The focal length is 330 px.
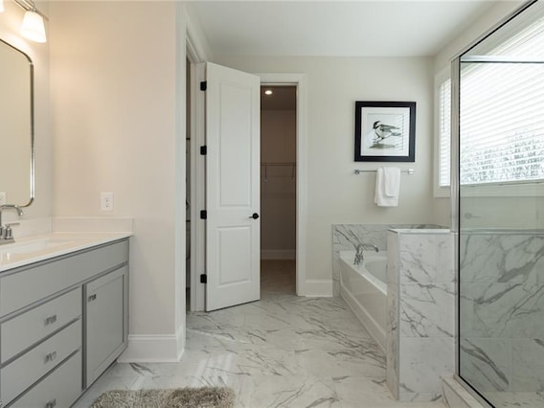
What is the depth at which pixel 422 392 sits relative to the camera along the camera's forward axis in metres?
1.71

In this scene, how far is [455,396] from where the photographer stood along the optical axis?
1.59 m

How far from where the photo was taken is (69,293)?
1464 millimetres

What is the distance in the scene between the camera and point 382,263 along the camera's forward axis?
3.25 m

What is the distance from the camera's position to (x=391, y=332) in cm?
177

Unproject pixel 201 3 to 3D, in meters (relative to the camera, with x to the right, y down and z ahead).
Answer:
(-0.54, -1.53, 2.54)

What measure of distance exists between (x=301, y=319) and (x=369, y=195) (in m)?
1.48

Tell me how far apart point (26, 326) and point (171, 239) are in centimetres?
97

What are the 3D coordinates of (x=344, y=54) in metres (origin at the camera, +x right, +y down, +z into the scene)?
(0.74, -1.53, 3.42)

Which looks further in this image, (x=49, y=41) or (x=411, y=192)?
(x=411, y=192)

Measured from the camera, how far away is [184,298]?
2366 mm

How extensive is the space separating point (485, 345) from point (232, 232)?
214cm

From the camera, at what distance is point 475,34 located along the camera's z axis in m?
2.83

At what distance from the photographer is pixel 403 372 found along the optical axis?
1.71m

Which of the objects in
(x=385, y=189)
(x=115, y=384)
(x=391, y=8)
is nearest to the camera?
(x=115, y=384)

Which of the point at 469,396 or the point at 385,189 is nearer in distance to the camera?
the point at 469,396

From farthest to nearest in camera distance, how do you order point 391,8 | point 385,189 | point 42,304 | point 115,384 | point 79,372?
1. point 385,189
2. point 391,8
3. point 115,384
4. point 79,372
5. point 42,304

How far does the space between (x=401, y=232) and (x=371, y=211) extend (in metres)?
1.88

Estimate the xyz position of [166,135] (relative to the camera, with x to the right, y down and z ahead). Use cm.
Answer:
(-67, -43, 209)

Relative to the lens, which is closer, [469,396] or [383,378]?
[469,396]

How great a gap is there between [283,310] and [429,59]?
2.92m

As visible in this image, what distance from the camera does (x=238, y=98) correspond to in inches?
126

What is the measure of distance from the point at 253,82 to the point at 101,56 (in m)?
1.54
